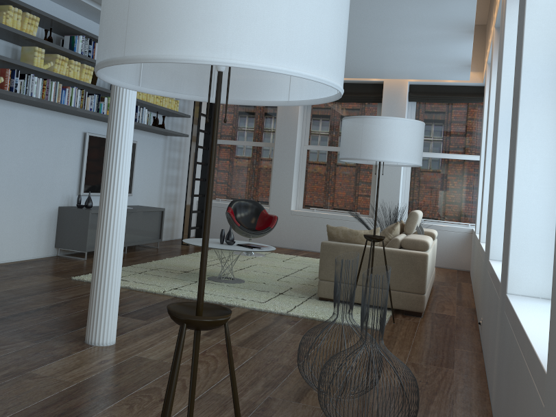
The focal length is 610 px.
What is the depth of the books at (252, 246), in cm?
652.5
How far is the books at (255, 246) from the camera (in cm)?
654.0
